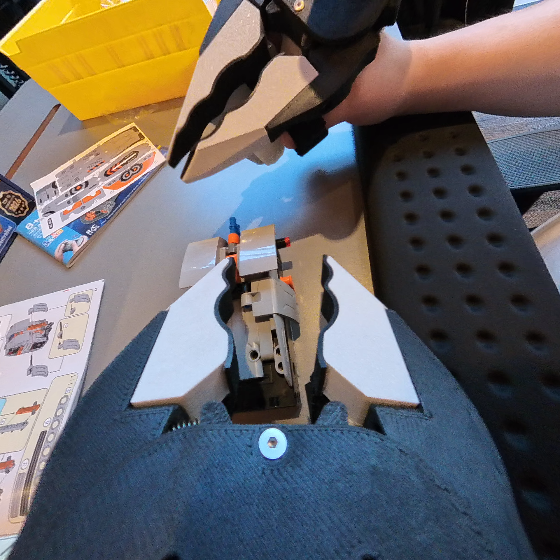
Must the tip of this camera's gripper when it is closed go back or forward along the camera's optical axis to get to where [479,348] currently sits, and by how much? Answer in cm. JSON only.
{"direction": "back", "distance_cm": 2.2}

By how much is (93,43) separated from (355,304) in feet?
1.489

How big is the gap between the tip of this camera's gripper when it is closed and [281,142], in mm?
89

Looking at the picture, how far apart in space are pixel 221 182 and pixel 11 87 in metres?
2.486

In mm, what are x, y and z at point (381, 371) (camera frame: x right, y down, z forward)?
(30, 27, 69)

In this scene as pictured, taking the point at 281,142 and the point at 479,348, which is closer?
the point at 479,348

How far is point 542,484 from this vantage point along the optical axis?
104 millimetres

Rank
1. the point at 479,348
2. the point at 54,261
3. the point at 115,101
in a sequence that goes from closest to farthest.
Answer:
the point at 479,348, the point at 54,261, the point at 115,101

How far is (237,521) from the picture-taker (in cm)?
4.0

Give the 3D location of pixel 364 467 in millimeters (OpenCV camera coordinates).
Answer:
(17, 37, 47)

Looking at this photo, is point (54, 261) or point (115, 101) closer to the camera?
point (54, 261)

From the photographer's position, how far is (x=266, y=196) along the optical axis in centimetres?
23.9

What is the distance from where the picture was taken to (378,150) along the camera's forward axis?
0.679ft

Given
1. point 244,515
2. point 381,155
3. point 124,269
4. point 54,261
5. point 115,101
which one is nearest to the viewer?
point 244,515

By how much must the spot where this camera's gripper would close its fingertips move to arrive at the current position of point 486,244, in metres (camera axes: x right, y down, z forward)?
(0.135, -0.009, 0.000)

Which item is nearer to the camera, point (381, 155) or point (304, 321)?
point (304, 321)

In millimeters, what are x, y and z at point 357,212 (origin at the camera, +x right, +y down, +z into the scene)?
(69, -60, 209)

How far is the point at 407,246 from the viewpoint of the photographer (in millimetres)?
164

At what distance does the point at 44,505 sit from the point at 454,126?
0.302 metres

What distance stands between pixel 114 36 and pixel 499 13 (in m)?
1.073

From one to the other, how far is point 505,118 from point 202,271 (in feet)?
5.313

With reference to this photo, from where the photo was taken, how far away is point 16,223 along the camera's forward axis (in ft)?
0.971

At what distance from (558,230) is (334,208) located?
165 mm

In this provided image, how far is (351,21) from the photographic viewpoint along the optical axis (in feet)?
0.401

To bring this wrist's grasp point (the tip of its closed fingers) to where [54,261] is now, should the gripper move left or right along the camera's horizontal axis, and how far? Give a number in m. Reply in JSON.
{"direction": "left", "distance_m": 0.251}

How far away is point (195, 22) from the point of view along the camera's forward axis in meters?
0.277

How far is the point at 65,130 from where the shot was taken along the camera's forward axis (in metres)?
0.391
